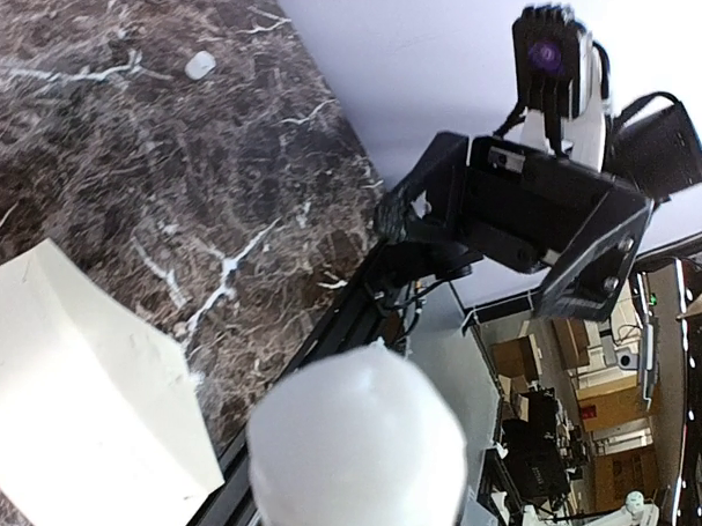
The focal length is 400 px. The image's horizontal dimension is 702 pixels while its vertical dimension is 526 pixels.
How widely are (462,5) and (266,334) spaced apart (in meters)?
0.621

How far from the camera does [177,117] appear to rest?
34.9 cm

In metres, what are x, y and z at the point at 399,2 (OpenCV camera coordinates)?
(0.088, -0.468, 0.607)

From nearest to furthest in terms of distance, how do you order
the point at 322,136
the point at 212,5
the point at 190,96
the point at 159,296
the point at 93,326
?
the point at 93,326 → the point at 159,296 → the point at 190,96 → the point at 212,5 → the point at 322,136

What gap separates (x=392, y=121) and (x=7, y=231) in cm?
64.8

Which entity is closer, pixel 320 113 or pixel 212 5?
pixel 212 5

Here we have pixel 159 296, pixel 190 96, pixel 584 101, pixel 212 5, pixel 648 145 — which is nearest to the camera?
pixel 584 101

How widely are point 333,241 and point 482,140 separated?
1.031ft

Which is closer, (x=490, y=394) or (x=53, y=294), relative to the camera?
(x=53, y=294)

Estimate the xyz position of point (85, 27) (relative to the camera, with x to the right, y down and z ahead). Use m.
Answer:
(-0.251, -0.223, 0.270)

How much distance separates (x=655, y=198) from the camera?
205 mm

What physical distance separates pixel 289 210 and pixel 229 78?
0.602ft

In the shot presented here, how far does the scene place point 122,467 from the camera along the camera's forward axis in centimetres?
20.9

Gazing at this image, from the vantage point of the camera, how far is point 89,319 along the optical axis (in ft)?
0.752

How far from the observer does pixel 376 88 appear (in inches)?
27.21

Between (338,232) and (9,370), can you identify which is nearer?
(9,370)

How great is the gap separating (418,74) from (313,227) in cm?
38.0

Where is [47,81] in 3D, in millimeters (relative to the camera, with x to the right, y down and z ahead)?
(-246, -148, 234)

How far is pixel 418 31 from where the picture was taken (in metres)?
0.622

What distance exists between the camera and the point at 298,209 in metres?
0.473

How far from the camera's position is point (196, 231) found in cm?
33.4

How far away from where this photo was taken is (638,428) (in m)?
4.046

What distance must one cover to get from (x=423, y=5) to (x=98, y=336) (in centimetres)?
69.6
